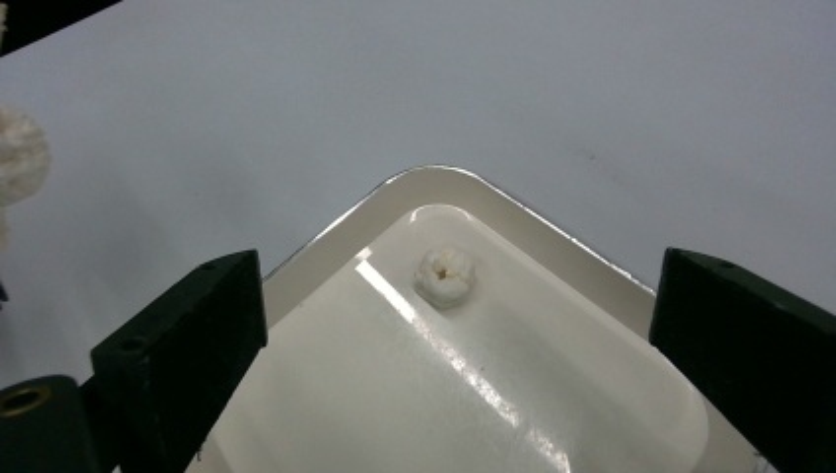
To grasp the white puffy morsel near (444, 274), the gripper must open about 2.1 centimeters.
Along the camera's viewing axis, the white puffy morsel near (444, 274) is 15.9 centimeters out.
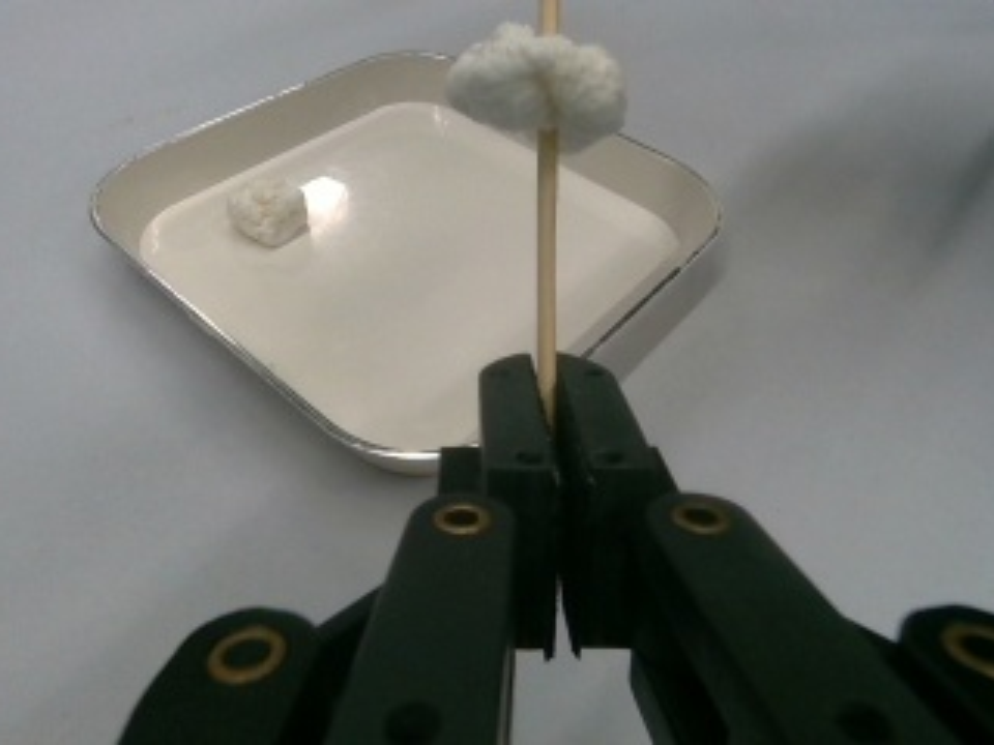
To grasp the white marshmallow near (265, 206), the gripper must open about 2.3 centimeters.
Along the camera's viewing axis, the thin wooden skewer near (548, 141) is 10.4 centimeters out.
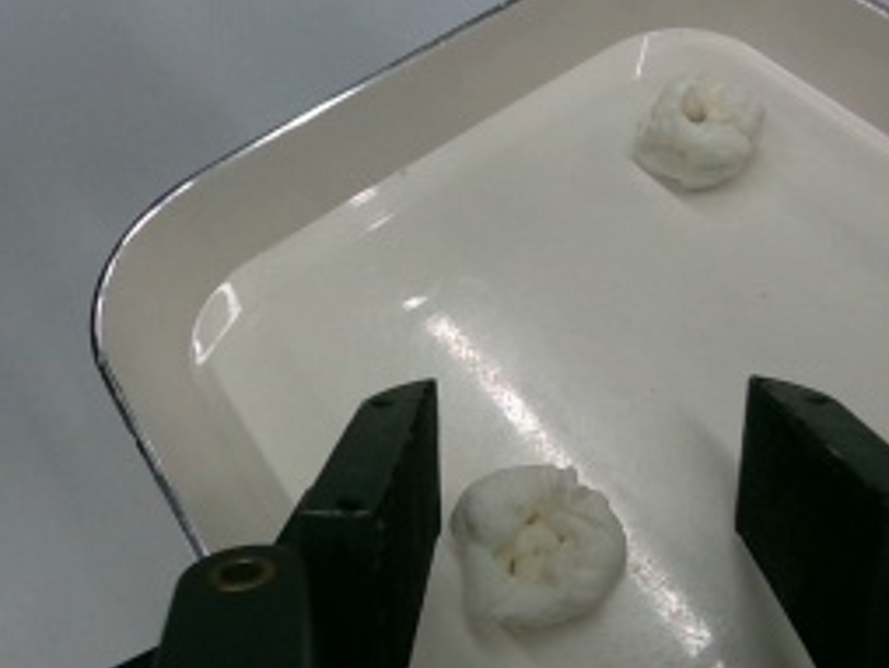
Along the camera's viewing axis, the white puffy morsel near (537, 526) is 10.8 centimeters out.
